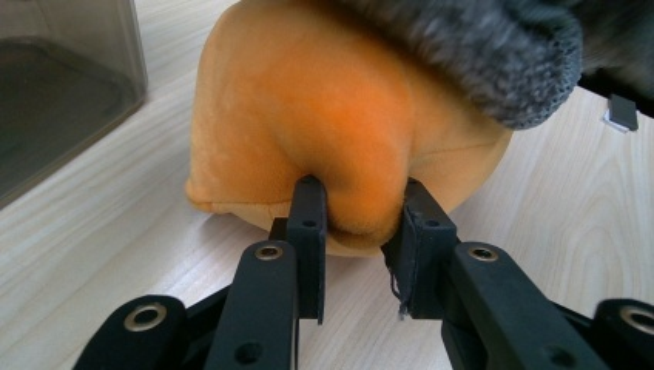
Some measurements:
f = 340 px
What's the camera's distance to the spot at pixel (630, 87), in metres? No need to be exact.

0.29 metres

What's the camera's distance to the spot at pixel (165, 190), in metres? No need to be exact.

0.17 metres

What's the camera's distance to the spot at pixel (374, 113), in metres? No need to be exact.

0.08 metres

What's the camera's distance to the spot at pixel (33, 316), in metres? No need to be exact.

0.13 metres

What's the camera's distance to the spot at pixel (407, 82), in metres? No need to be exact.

0.10 metres

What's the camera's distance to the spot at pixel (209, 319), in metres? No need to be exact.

0.06 metres

